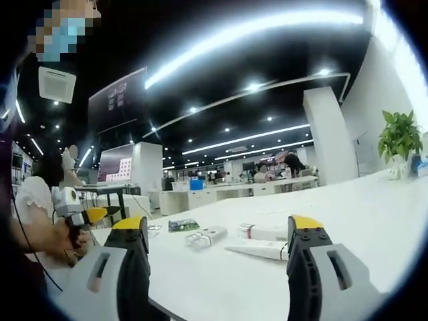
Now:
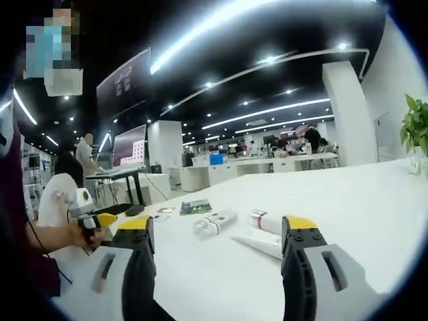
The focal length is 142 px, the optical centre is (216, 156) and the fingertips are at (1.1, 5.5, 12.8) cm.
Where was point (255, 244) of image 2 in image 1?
[251, 251]
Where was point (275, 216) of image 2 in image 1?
[265, 227]
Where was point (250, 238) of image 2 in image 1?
[245, 246]
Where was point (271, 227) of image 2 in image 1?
[261, 236]
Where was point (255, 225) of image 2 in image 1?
[246, 236]
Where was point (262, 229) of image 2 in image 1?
[254, 238]
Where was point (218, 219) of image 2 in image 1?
[209, 233]
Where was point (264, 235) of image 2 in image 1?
[258, 242]
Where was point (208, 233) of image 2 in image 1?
[201, 245]
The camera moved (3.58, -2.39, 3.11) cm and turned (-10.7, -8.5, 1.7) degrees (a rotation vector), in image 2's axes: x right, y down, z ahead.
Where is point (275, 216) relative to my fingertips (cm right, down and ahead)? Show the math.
Match in image 1: (265, 227)
Lens distortion: too large to triangulate
Depth by eye ~ 29.3 cm
Right of the camera ~ 13.9 cm
Down from the camera ~ 14.0 cm
Offset = (right, down, depth) - fingertips = (13.9, 14.0, 29.3) - (1.1, 5.5, 12.8) = (12.8, 8.5, 16.5) cm
Between the fingers? no
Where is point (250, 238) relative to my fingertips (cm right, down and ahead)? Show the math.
Match in image 1: (245, 246)
Lens distortion: too large to triangulate
Depth by eye ~ 25.0 cm
Right of the camera ~ 6.9 cm
Down from the camera ~ 16.7 cm
Offset = (right, down, depth) - fingertips = (6.9, 16.7, 25.0) - (1.1, 5.5, 12.8) = (5.8, 11.2, 12.2) cm
Between the fingers? no
